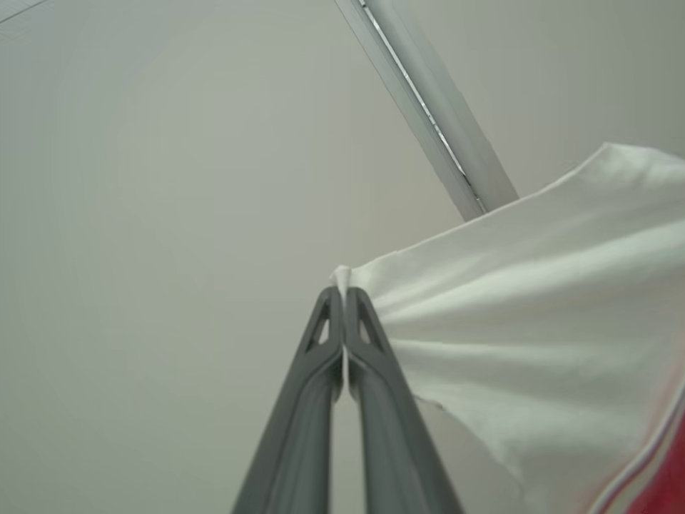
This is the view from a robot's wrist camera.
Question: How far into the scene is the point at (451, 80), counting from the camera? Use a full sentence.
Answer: The scene depth at the point at (451, 80) is 41.3 centimetres.

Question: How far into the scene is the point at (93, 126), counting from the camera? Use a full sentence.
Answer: The scene depth at the point at (93, 126) is 34.4 centimetres.

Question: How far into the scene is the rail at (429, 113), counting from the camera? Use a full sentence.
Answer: The scene depth at the rail at (429, 113) is 40.7 centimetres.

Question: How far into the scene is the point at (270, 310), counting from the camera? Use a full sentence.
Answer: The scene depth at the point at (270, 310) is 36.2 centimetres.

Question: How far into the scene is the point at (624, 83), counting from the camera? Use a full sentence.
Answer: The scene depth at the point at (624, 83) is 45.5 centimetres.

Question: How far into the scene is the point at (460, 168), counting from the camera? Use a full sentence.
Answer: The scene depth at the point at (460, 168) is 41.0 centimetres.

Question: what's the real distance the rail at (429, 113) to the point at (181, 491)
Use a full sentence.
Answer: Going straight from the rail at (429, 113) to the point at (181, 491) covers 48.1 centimetres.

